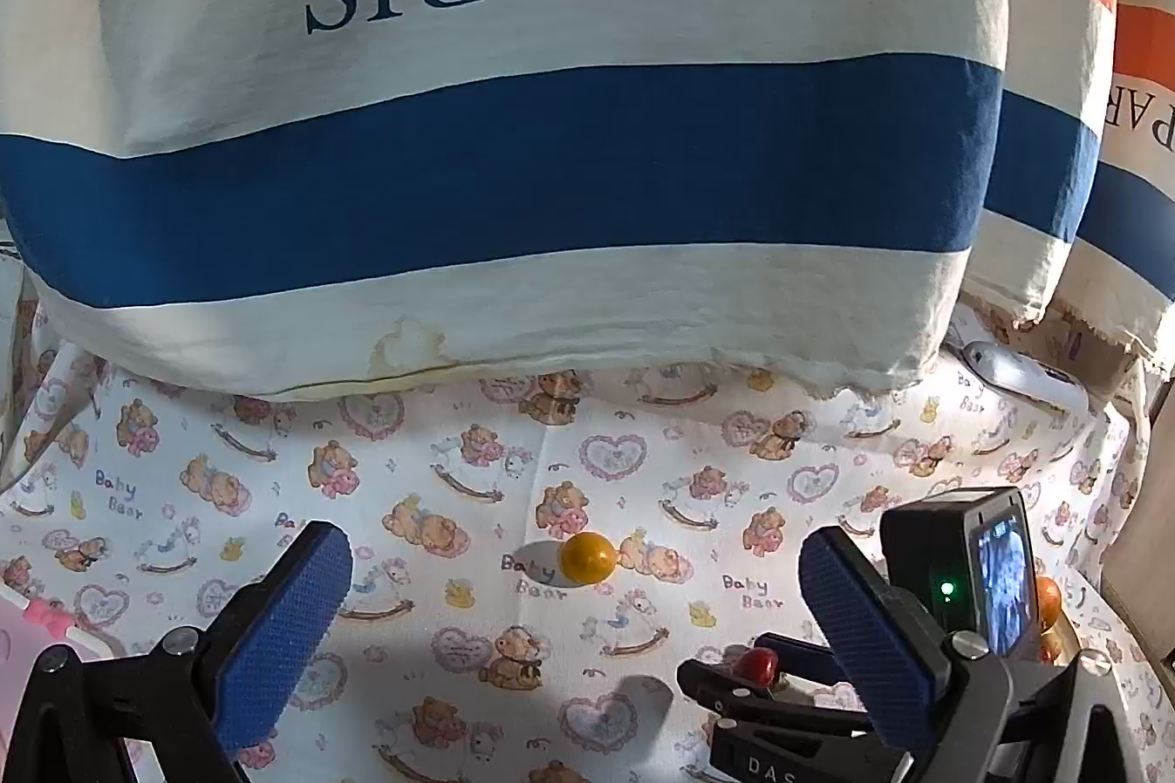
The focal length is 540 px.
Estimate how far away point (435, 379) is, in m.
0.194
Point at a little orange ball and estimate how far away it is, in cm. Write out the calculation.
Location: (585, 559)
Endpoints: (558, 558), (617, 558)
Size in the image = 617 - 558 = 59 px
Real size ~ 3.1 cm
Depth = focal length * real size / size in the image = 540 * 3.1 / 59 = 28.4 cm
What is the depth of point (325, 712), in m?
0.176
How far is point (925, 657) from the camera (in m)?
0.059
